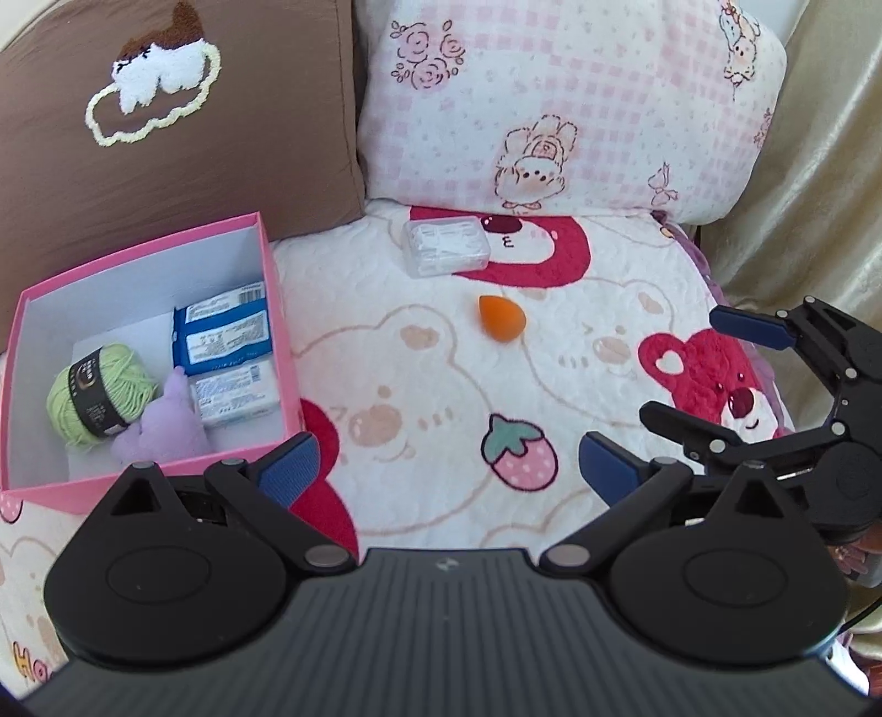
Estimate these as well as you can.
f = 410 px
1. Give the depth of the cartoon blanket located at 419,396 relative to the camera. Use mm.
380 mm
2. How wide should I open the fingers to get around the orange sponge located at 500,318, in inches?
1.8 in
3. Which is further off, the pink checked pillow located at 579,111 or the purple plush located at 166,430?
the pink checked pillow
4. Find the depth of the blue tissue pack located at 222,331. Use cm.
35.9 cm
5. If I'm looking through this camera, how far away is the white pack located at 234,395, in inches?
13.0 in
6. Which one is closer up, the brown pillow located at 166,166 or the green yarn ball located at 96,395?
the green yarn ball
